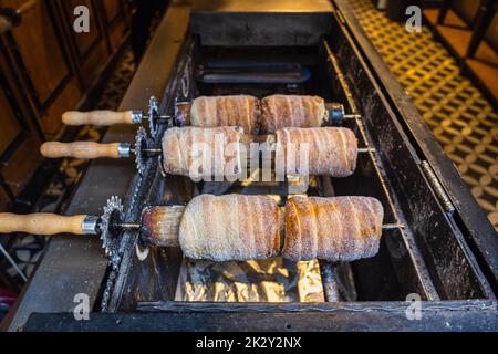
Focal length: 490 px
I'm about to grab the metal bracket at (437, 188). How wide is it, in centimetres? approx. 1.2cm
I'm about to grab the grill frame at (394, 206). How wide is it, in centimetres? approx. 41.2cm
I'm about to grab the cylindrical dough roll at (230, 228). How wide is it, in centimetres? approx. 8.0cm
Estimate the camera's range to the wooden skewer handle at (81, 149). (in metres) approx. 0.684m
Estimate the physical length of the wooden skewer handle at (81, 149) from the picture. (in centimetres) approx. 11.1cm
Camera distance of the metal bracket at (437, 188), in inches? approx. 24.8in
